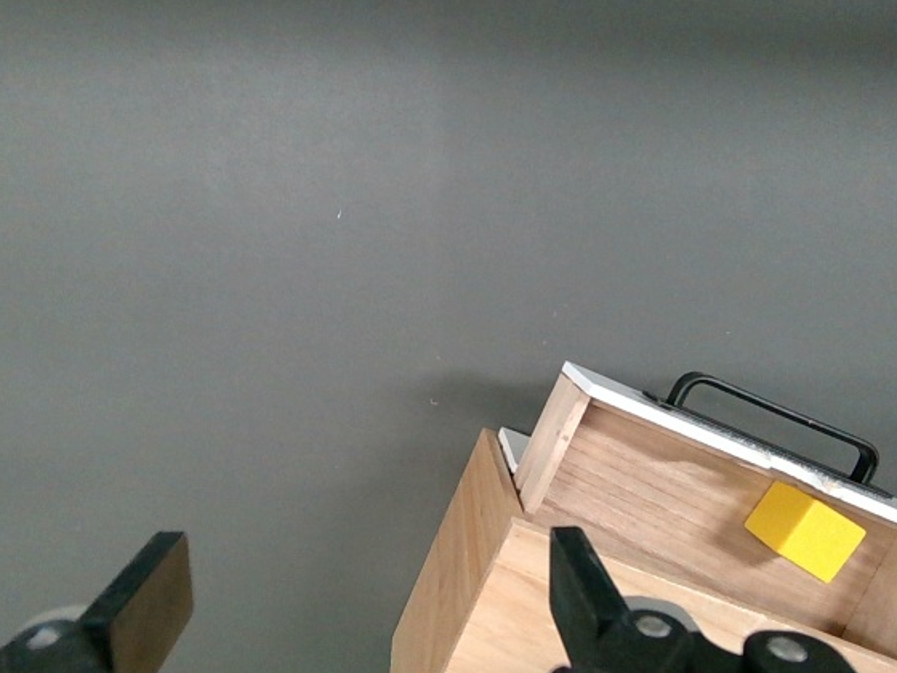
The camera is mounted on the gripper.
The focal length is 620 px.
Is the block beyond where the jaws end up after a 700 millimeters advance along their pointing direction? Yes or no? No
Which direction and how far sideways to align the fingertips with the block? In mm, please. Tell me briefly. Around 302 millimeters to the right.
